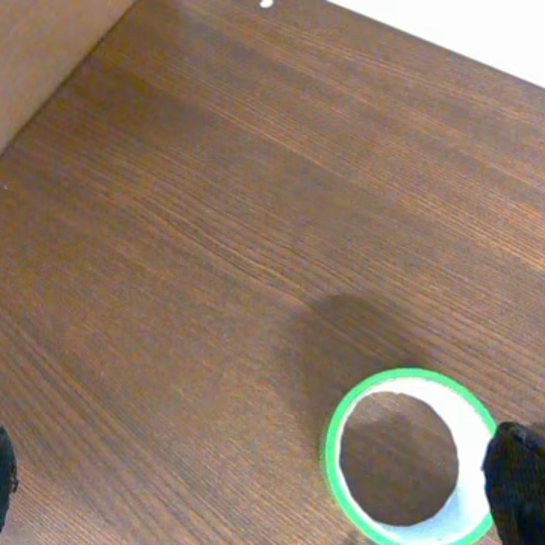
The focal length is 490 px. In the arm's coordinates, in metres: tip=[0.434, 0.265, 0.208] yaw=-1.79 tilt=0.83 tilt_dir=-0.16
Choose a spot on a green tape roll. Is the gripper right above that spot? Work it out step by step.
Green tape roll: pixel (460, 523)
Where the gripper would land: (275, 458)
Offset right in the picture ≈ 0.095 m
Offset up in the picture ≈ -0.030 m
Picture right, in the arm's axes = (cos(yaw), sin(yaw)) = (cos(-1.79), sin(-1.79)) = (-0.217, -0.976)
Picture up, in the arm's axes = (-sin(yaw), cos(yaw)) = (0.976, -0.217)
Move = offset right × picture right + offset up × picture up = 0.095 × (-0.217, -0.976) + (-0.030) × (0.976, -0.217) = (-0.050, -0.086) m
New position = tip + move = (0.434, 0.265) + (-0.050, -0.086) = (0.384, 0.179) m
Length of the move = √((-0.050)² + (-0.086)²) = 0.099 m
Lined up (within 0.02 m)? 0.099 ≥ 0.02, so no
